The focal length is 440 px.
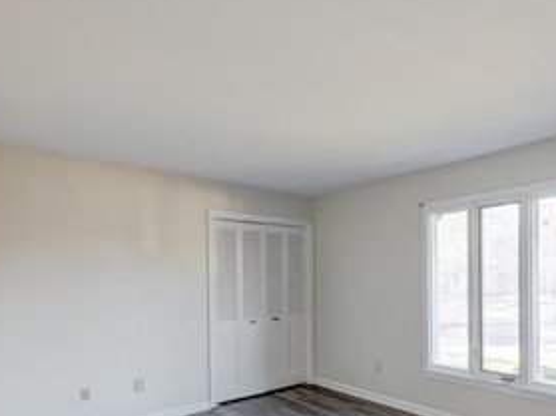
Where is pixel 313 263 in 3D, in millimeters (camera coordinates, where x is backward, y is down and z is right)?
(-5552, 732, 508)

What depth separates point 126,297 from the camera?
443 centimetres

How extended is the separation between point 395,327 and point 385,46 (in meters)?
2.99

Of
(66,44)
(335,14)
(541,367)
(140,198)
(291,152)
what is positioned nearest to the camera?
(335,14)

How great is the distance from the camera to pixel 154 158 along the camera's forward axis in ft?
14.1

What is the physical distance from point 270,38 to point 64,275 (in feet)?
9.74

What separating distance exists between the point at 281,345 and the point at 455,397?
2.29m

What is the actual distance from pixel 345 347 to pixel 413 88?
3.32 metres

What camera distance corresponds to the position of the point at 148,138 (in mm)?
3768

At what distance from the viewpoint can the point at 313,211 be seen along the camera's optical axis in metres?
5.64

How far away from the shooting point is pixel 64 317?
416 centimetres

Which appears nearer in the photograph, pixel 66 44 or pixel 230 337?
pixel 66 44

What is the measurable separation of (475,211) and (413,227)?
0.71 metres

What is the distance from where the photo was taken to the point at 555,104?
2.50 metres

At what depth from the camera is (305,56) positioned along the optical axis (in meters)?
2.29

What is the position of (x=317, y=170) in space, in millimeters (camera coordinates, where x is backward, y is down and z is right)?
(-4376, -327, 444)

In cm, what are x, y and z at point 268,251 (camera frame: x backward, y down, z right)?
(-532, 56, -4)

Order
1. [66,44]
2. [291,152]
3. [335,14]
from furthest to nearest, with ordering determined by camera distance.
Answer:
[291,152], [66,44], [335,14]

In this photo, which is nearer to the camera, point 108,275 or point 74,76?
point 74,76

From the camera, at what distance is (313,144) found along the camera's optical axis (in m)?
3.61

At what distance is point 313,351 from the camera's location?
17.7 ft

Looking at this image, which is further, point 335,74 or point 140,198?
point 140,198

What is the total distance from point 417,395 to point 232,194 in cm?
291
